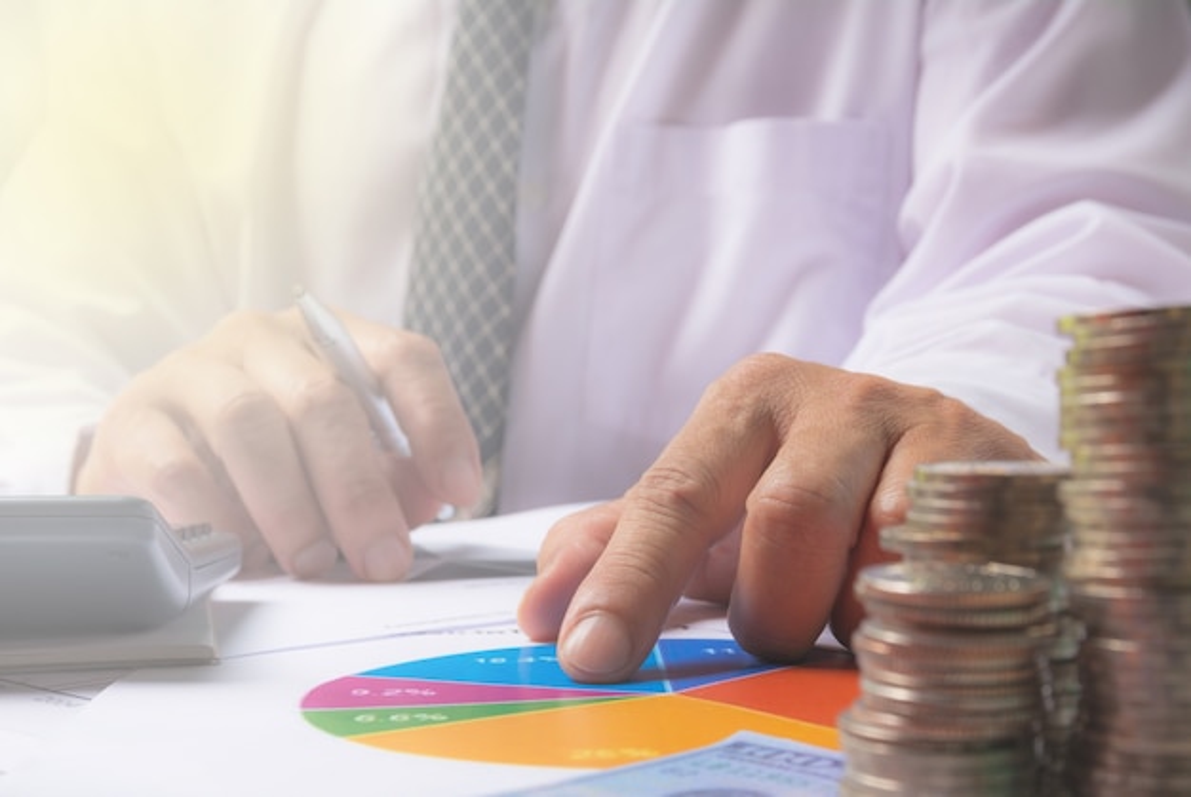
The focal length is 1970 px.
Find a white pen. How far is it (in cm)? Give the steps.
Location: (352, 369)
Edge pixels: (297, 286), (408, 455)
Apparent span = sqrt((408 - 297)**2 + (455 - 286)**2) = 202 px
True span ~ 5.5 cm
Depth = focal length * true span / apparent span = 1970 * 5.5 / 202 = 53.6 cm
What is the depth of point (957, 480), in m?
0.280
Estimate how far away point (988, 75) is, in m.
0.705
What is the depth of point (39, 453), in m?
0.642
